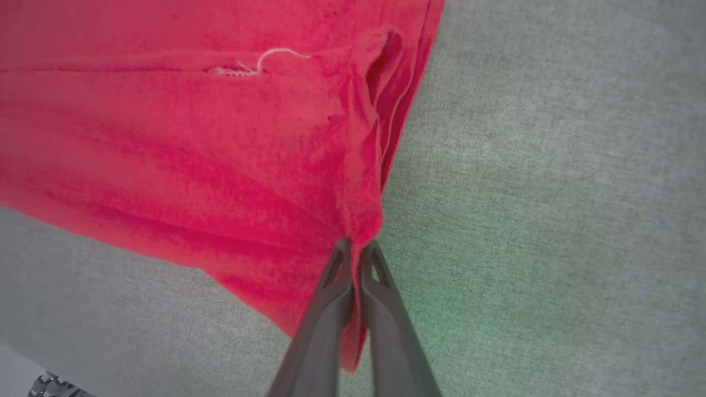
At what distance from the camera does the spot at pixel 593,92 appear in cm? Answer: Around 10.0 centimetres.
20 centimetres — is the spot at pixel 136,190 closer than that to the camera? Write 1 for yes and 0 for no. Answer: 1
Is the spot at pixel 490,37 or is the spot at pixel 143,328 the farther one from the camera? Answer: The spot at pixel 143,328.
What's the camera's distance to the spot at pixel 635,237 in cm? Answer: Around 10.0 centimetres.
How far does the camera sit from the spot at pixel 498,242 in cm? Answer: Around 10.6 centimetres.
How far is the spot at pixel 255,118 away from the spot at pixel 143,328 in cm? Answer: Around 12.6 centimetres.
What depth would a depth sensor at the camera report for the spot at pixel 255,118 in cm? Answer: Around 11.5 centimetres.
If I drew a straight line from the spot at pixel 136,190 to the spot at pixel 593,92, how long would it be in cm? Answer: Around 19.8 centimetres.
